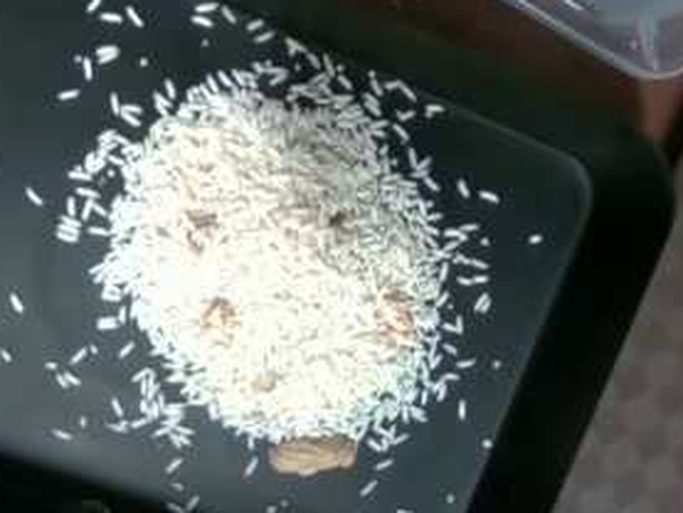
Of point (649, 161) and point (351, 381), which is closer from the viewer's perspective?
point (649, 161)

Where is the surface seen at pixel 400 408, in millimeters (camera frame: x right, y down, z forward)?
(20, 52, 272)

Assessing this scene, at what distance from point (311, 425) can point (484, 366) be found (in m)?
0.062

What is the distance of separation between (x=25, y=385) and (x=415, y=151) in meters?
0.145

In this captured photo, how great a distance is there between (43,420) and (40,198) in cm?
7.1

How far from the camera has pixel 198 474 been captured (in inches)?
10.58

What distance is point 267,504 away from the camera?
0.272 m

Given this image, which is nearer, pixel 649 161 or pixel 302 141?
pixel 649 161

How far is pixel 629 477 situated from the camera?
0.925 feet

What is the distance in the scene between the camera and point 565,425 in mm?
254

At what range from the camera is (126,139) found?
255 millimetres

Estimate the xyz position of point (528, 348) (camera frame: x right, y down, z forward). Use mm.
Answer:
(65, 32, 274)

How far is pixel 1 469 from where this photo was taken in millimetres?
264

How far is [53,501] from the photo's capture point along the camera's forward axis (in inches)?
10.45

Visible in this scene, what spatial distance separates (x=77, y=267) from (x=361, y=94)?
10.5cm

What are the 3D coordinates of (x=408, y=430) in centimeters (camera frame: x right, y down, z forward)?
(2.3, 5.9, 27.3)

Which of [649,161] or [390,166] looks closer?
[649,161]

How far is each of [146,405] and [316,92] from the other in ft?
0.378

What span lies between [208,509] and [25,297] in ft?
0.297

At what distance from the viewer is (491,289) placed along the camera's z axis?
0.270 meters

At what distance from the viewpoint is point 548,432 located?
26.0 centimetres
